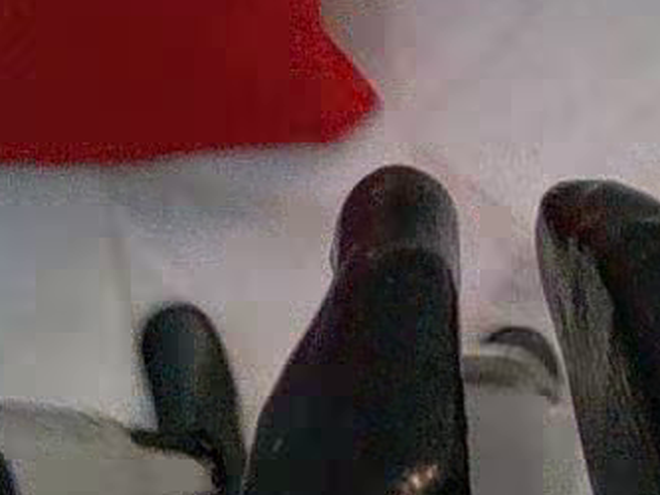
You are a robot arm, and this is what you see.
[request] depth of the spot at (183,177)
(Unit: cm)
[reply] 69.3 centimetres
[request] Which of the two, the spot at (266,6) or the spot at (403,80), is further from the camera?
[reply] the spot at (403,80)
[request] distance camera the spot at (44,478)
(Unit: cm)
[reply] 39.5 centimetres
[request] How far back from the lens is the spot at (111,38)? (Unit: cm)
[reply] 54.7 centimetres
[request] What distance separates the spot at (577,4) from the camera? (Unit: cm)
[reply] 60.4 centimetres
